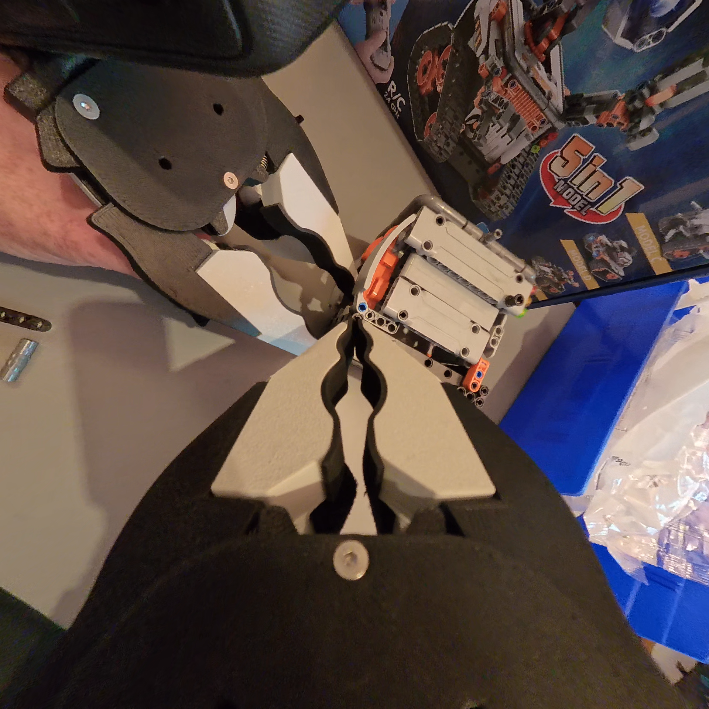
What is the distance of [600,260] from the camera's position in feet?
0.724

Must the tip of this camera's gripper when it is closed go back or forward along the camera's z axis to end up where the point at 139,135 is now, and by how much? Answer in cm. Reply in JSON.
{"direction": "back", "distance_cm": 5.7}

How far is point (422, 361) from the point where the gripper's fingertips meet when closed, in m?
0.055

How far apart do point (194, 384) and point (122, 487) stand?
7.3cm

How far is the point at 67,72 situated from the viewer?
8.3 centimetres

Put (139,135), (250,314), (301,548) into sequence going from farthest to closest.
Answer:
(250,314)
(139,135)
(301,548)

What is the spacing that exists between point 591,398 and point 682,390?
0.168 ft

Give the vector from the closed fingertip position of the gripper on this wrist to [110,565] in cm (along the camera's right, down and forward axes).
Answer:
(-4.3, 5.2, -10.0)

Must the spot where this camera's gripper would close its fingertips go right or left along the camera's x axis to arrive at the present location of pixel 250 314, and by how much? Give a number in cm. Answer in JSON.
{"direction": "left", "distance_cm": 4.9}

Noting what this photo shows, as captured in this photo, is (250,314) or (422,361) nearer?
(250,314)

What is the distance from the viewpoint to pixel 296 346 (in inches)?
6.52

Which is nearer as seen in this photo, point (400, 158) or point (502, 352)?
point (400, 158)

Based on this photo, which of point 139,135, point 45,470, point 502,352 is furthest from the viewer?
point 502,352

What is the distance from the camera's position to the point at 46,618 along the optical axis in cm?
16.6

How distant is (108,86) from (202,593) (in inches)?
5.27

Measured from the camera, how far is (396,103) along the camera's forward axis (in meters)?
0.267

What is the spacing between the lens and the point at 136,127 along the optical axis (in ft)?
0.312

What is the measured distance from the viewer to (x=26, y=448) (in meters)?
0.168

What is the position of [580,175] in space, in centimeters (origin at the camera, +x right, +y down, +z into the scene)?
(15.0, -11.9, 19.7)

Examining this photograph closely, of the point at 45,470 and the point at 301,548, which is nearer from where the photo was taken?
the point at 301,548

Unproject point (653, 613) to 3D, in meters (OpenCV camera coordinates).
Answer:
(0.270, 0.234, 0.269)

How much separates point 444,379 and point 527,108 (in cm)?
18.8

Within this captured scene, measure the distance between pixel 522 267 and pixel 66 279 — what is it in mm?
281

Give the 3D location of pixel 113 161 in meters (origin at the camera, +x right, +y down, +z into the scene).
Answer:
(-0.075, -0.060, 0.093)

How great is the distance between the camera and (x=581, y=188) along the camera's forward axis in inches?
7.92

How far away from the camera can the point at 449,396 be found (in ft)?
0.295

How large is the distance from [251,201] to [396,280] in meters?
0.090
